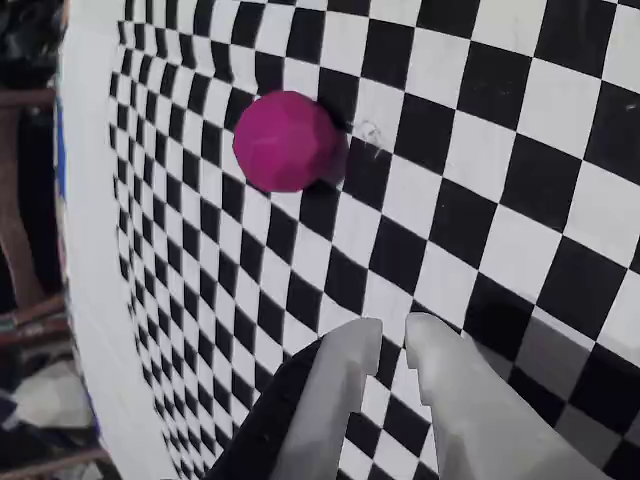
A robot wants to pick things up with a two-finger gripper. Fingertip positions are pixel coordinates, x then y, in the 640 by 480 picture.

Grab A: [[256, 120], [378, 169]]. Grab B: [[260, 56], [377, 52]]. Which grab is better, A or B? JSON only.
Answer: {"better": "A", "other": "misses"}

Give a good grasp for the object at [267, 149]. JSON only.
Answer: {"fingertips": [[303, 60], [316, 221]]}

